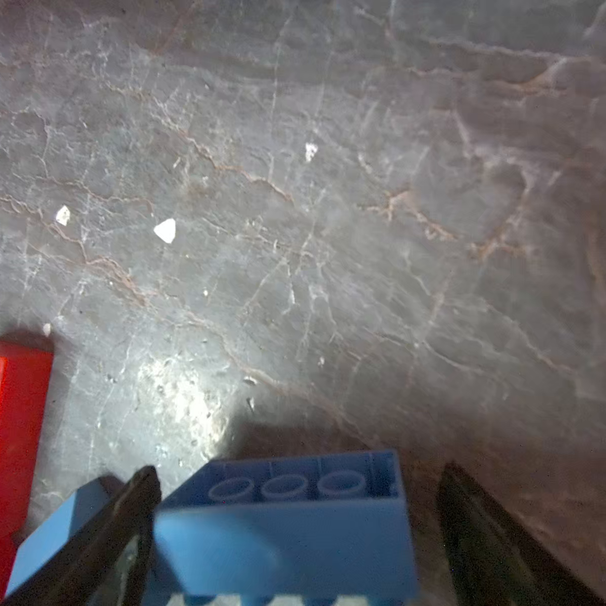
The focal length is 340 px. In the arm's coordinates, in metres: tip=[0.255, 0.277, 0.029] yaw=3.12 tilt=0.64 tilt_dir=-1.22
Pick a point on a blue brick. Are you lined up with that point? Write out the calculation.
Blue brick: pixel (288, 541)
Spot straight below the gripper: (290, 488)
Gap right in the picture ≈ 0.003 m
Gap up in the picture ≈ -0.004 m
Picture right, in the arm's axes = (cos(yaw), sin(yaw)) = (cos(3.12), sin(3.12)) = (-1.000, 0.022)
Picture up, in the arm's axes = (-sin(yaw), cos(yaw)) = (-0.022, -1.000)
Move = gap right * picture right + gap up * picture up = 0.003 * (-1.000, 0.022) + (-0.004) * (-0.022, -1.000) = (-0.003, 0.004) m
Target = tip + move = (0.255, 0.277) + (-0.003, 0.004) = (0.252, 0.281) m
Length of the move = sqrt((-0.003)^2 + 0.004^2) = 0.005 m
Lined up (within 0.02 m)? 0.005 < 0.02, so yes
